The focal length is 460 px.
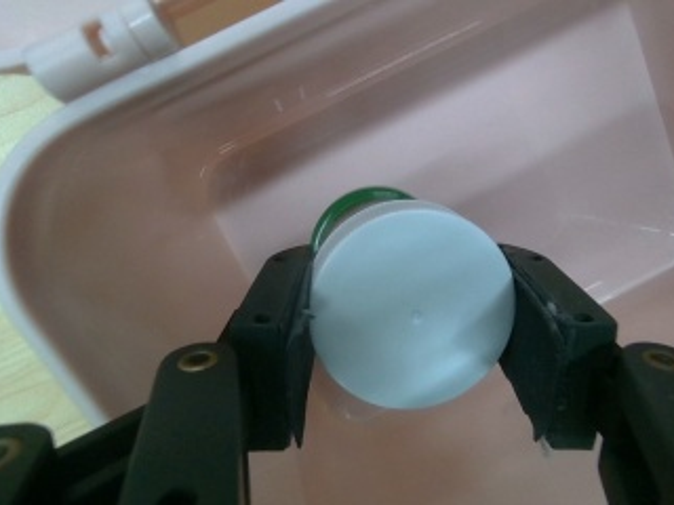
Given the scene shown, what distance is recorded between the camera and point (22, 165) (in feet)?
0.234

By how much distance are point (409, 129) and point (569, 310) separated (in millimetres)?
137

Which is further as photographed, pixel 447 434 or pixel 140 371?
pixel 447 434

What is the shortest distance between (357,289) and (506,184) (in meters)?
0.144

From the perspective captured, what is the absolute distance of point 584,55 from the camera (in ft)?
0.638

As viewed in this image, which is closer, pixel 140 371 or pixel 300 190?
pixel 140 371

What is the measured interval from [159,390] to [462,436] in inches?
6.64

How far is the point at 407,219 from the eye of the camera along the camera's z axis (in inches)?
3.39

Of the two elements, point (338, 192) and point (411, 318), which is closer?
point (411, 318)

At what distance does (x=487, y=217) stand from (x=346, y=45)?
98mm

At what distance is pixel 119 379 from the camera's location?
3.53 inches

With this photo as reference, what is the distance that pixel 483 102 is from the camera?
0.644ft

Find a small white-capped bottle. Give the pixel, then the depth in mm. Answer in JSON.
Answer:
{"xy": [409, 320], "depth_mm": 89}

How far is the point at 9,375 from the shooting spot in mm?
210

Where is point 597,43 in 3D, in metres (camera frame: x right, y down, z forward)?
(0.114, -0.092, 0.194)

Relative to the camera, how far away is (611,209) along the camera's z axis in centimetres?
21.2

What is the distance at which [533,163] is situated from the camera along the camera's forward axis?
0.670 feet

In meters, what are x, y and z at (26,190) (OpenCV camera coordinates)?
(-0.049, -0.010, 0.074)
